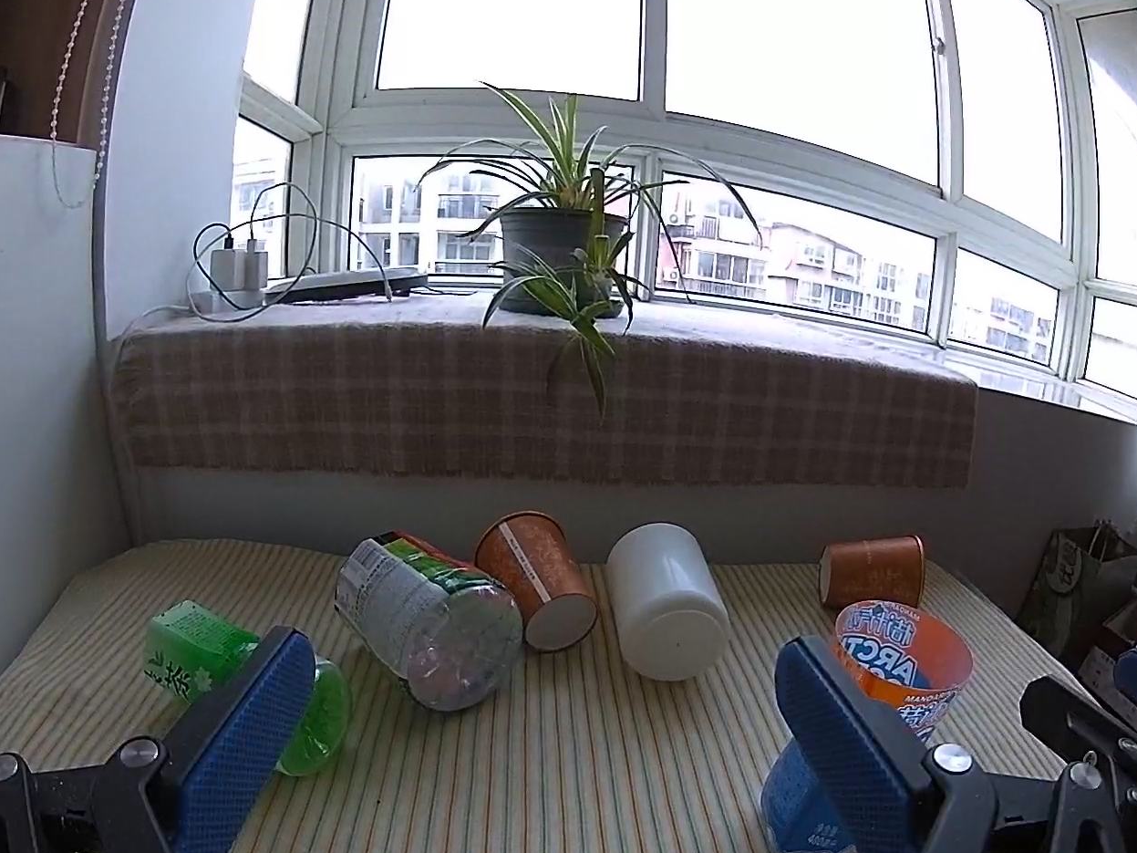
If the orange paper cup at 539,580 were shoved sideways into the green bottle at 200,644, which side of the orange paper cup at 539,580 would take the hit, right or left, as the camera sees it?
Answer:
left
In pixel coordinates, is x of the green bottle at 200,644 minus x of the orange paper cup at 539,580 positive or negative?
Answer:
negative
